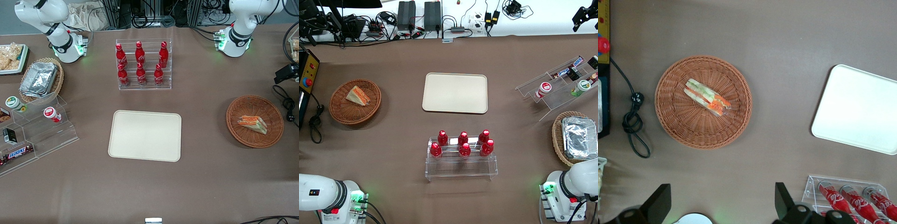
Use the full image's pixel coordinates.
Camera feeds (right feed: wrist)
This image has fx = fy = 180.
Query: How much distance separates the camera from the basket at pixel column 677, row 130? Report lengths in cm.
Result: 58.2 centimeters
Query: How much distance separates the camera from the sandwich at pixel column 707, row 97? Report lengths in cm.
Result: 48.8 centimeters
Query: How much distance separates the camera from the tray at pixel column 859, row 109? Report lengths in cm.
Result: 65.6 centimeters
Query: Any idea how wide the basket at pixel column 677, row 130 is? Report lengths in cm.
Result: 29.6 centimeters
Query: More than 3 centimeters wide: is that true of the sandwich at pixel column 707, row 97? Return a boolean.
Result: true
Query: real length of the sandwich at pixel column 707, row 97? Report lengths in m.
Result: 0.141 meters
